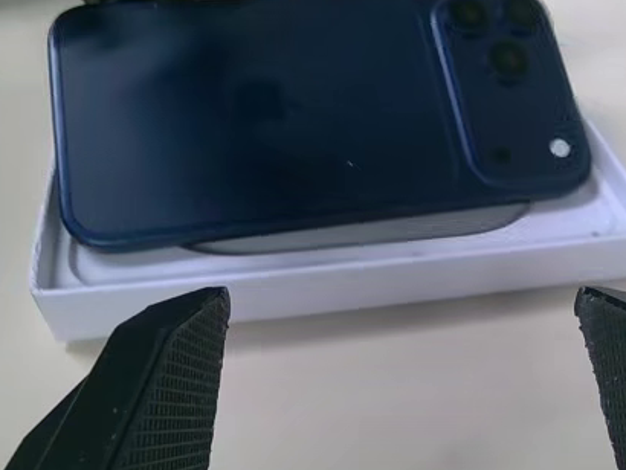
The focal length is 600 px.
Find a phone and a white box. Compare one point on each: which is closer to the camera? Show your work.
Phone: at (422, 118), depth ≈ 18.1 cm
White box: at (286, 281), depth ≈ 15.3 cm
Depths: 15.3 < 18.1
Closer: white box
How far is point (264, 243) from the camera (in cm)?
16.7
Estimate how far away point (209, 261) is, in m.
0.163
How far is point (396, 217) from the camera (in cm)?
17.2
